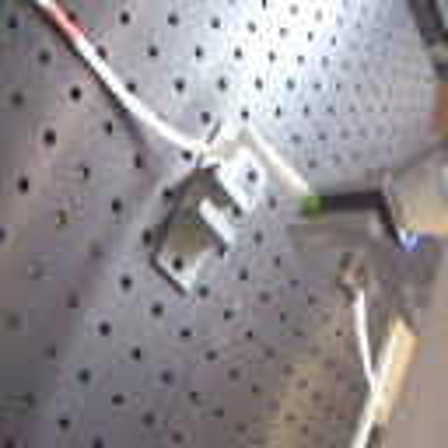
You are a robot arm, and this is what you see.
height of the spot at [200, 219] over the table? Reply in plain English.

The spot at [200, 219] is 0.021 metres above the table.

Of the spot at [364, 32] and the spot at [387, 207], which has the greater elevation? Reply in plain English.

The one that's higher is the spot at [387, 207].

